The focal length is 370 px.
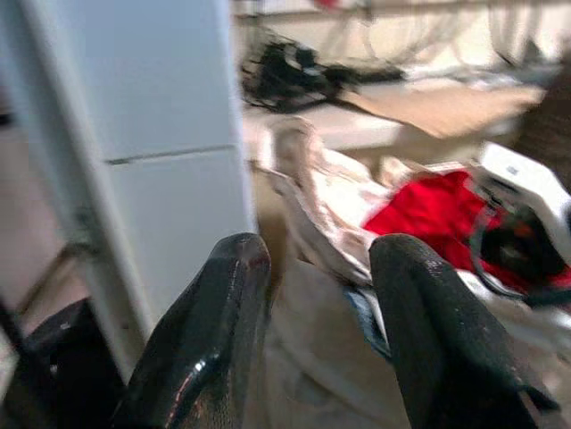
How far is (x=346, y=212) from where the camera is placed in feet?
1.290

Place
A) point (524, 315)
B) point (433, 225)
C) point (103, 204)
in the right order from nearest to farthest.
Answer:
point (524, 315) < point (103, 204) < point (433, 225)

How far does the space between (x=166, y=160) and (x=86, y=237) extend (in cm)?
9.3

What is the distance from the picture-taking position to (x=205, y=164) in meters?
0.311

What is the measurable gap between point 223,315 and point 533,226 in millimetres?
273

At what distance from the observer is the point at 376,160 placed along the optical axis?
58.1 centimetres

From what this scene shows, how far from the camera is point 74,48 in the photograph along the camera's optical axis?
24.9 cm

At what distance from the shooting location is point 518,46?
3.125 ft

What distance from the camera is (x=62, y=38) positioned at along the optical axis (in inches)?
9.65

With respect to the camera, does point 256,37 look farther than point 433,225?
Yes

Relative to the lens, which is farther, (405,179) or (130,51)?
(405,179)

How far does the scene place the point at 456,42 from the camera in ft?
3.018

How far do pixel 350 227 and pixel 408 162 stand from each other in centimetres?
23.7

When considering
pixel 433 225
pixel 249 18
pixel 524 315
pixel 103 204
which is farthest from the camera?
pixel 249 18

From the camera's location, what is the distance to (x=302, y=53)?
0.775 meters

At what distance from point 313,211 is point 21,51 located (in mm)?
259

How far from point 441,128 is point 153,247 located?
0.463 metres

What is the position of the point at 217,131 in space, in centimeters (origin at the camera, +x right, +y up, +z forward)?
(-5.9, 6.8, 30.2)

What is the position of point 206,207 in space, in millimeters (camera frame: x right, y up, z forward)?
(-74, 6, 328)

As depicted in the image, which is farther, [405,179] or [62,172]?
[405,179]

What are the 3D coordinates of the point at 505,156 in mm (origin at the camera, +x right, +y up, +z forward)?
(157, 42, 263)

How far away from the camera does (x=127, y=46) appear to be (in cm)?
25.8

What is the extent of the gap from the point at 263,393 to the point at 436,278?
0.374 m
